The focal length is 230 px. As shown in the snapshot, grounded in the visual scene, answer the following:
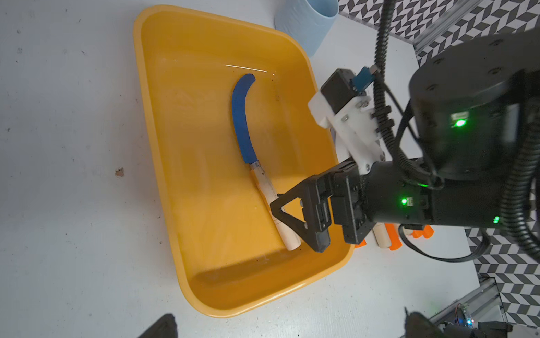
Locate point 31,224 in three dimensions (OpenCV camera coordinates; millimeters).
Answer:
(-244, 53, 235)

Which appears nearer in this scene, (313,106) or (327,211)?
(327,211)

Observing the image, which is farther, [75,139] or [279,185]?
[279,185]

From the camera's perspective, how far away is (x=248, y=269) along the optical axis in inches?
12.43

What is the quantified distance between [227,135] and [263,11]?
0.909ft

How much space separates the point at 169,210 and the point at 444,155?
9.15 inches

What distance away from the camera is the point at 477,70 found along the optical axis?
0.127 meters

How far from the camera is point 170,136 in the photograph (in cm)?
32.0

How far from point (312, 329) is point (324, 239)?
0.684 ft

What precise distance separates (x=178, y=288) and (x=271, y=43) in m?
0.351

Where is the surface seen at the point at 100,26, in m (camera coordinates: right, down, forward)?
(-0.226, -0.177, 0.322)

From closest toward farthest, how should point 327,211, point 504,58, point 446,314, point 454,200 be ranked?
point 504,58
point 454,200
point 327,211
point 446,314

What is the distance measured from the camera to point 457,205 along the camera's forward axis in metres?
0.165

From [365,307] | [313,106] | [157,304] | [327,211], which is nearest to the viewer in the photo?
[327,211]

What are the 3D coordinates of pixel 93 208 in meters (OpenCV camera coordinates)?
(-0.200, 0.042, 0.262)

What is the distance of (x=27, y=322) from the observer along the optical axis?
214 millimetres

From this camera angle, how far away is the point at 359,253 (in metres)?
0.423

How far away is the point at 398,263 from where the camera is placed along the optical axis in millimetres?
463

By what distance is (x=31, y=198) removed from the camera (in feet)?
0.790

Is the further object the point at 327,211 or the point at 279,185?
the point at 279,185

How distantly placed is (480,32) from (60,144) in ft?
3.141

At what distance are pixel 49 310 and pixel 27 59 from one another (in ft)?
0.848

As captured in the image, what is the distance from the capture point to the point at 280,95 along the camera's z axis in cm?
41.5
